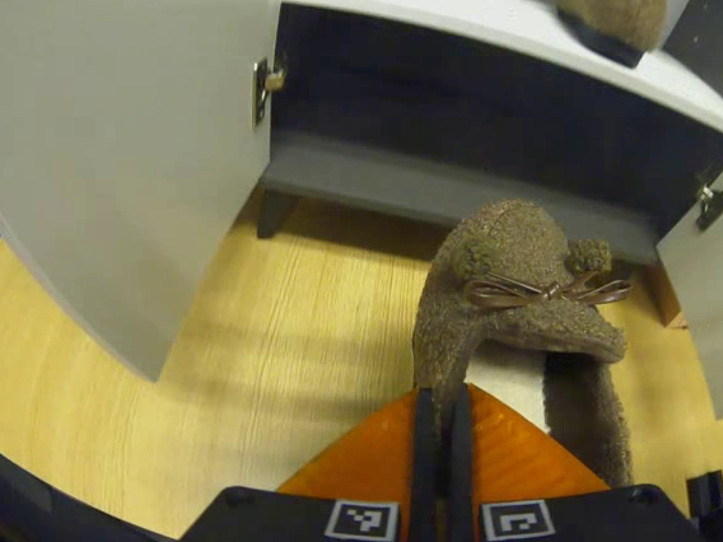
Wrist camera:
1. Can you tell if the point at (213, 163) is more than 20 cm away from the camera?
yes
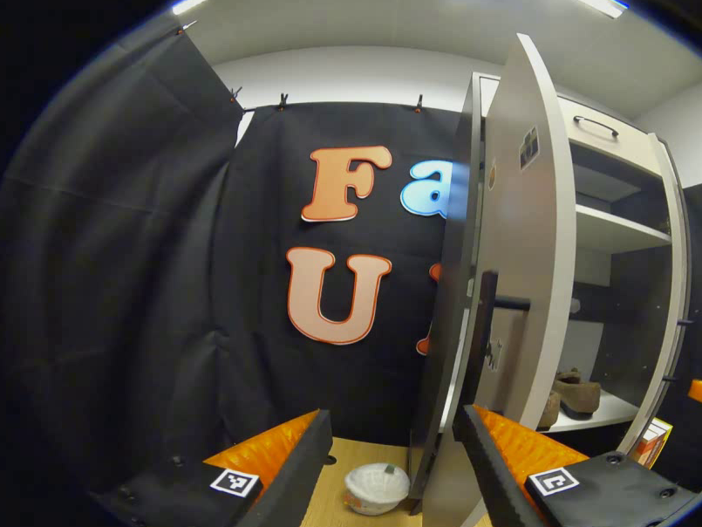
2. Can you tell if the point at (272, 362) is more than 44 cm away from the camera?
yes
